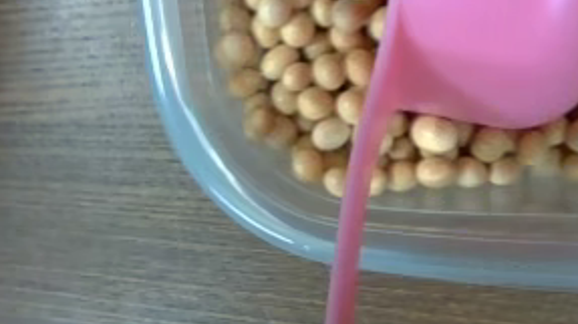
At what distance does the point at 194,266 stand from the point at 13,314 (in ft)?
0.246

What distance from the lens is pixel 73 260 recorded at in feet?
0.740

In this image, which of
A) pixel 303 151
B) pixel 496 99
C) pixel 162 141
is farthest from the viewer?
pixel 162 141

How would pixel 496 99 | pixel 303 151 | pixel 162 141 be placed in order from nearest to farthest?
pixel 496 99 < pixel 303 151 < pixel 162 141

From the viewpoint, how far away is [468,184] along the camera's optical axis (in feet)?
0.435

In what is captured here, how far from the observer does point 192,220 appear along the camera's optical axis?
209 mm

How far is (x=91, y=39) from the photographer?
20.6cm

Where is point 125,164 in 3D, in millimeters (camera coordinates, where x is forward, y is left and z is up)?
(212, 51, 0)

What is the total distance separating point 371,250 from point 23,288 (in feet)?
0.527

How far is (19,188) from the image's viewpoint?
0.226 meters

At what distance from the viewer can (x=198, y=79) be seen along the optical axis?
0.121 meters

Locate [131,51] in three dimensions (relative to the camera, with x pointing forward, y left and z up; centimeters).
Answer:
(20.2, 4.8, 3.4)

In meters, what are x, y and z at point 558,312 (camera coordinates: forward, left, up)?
(0.181, -0.076, -0.043)

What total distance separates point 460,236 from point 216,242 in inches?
4.12

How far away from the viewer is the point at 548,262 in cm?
11.1

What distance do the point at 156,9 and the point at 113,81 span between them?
9.5 centimetres

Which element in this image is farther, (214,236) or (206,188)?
(214,236)

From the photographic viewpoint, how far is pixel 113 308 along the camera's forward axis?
225 mm

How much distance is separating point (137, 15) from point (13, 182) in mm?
75

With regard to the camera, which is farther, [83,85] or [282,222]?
[83,85]

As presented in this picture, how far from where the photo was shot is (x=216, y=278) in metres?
0.211

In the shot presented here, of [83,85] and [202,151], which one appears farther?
[83,85]

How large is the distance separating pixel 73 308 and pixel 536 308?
15.2cm
